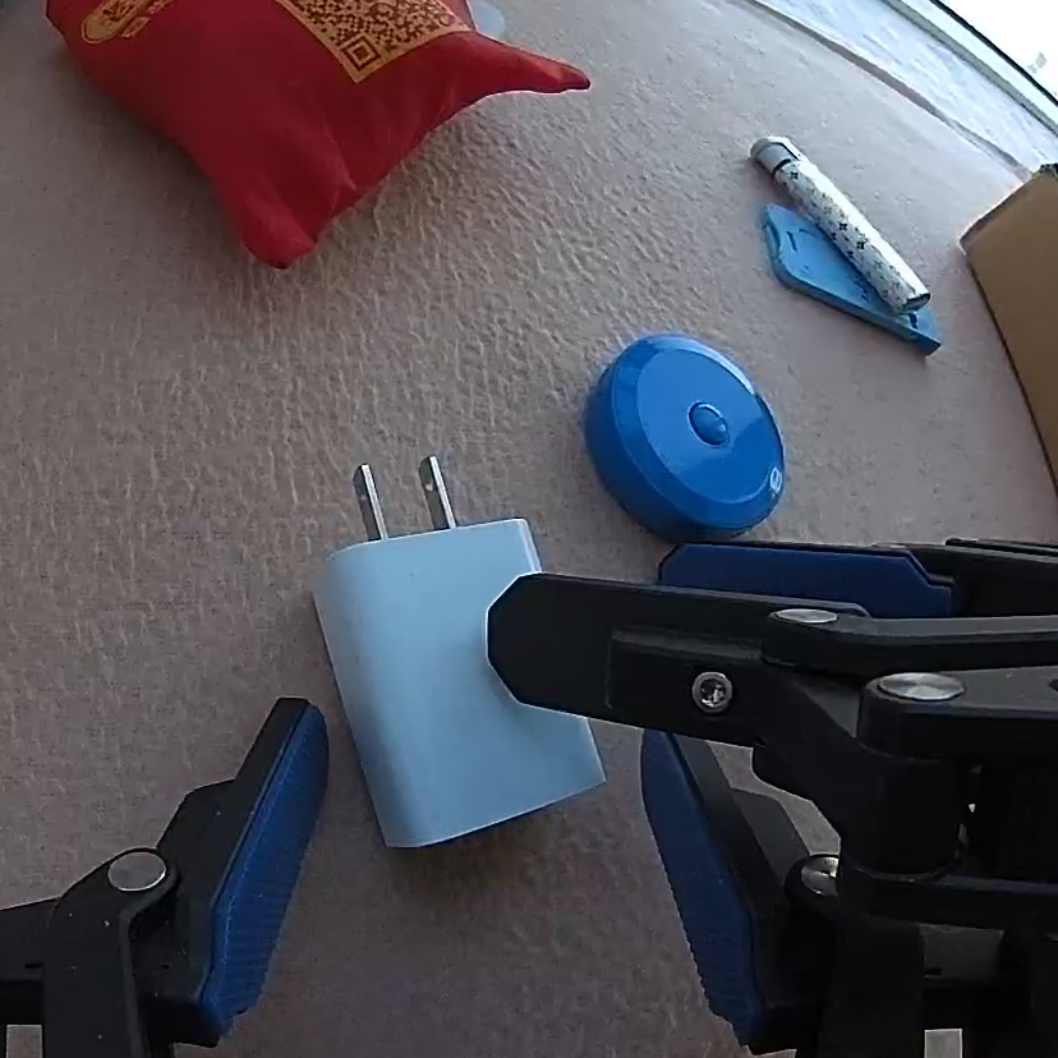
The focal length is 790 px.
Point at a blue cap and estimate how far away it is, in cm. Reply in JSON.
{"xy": [682, 440], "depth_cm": 16.6}
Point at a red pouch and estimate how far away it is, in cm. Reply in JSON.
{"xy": [285, 24], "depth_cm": 13.1}
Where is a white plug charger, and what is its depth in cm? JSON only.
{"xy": [455, 757], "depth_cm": 11.5}
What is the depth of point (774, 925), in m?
0.071
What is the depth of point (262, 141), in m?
0.135
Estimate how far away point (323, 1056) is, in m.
0.104
